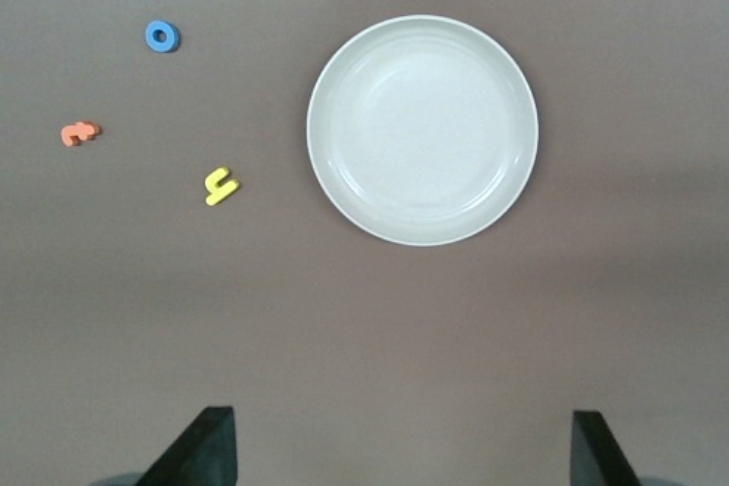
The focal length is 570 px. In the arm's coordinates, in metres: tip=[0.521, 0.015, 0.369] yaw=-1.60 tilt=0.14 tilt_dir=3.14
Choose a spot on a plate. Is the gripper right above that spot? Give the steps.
Plate: pixel (421, 124)
Where the gripper would land: (428, 176)
Gap right in the picture ≈ -0.004 m
Gap up in the picture ≈ 0.048 m
Picture right, in the arm's axes = (cos(yaw), sin(yaw)) = (cos(-1.60), sin(-1.60)) = (-0.029, -1.000)
Picture up, in the arm's axes = (-sin(yaw), cos(yaw)) = (1.000, -0.029)
Move = gap right × picture right + gap up × picture up = -0.004 × (-0.029, -1.000) + 0.048 × (1.000, -0.029) = (0.048, 0.003) m
New position = tip + move = (0.521, 0.015) + (0.048, 0.003) = (0.569, 0.018) m
Length of the move = √(0.048² + 0.003²) = 0.048 m
Lined up (within 0.02 m)? 0.048 ≥ 0.02, so no
